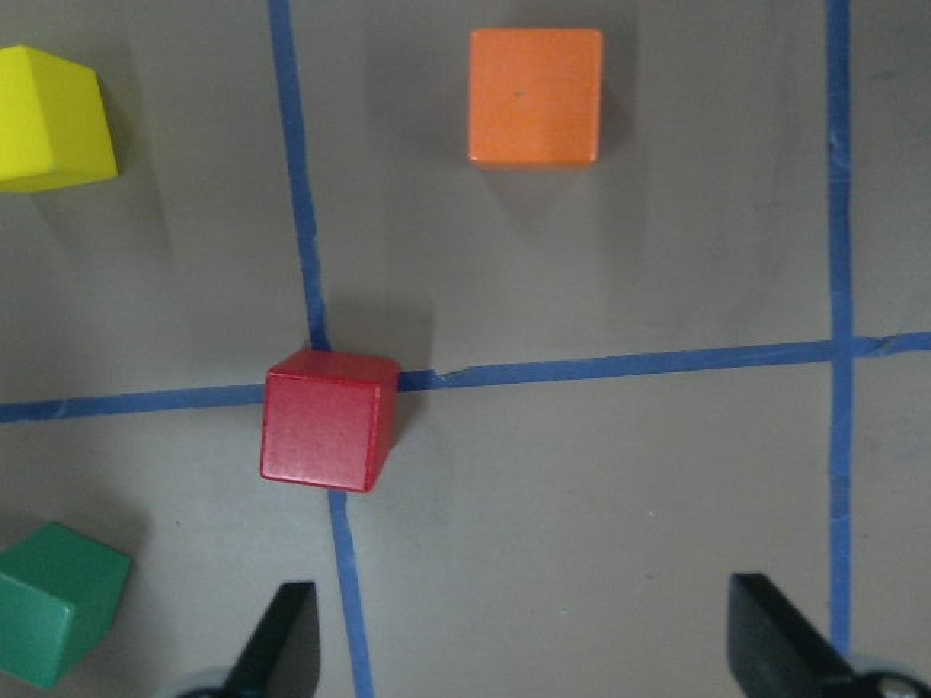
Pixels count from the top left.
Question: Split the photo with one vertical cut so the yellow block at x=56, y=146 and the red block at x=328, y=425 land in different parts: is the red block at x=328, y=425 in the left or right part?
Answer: Right

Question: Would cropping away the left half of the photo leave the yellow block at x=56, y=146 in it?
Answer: No

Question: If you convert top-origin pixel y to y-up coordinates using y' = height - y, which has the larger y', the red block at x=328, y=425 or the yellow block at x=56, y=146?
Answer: The yellow block

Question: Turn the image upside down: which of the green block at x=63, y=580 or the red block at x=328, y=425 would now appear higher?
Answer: The green block

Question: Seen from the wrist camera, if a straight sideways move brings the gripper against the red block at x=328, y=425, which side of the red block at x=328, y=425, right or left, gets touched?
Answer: Right

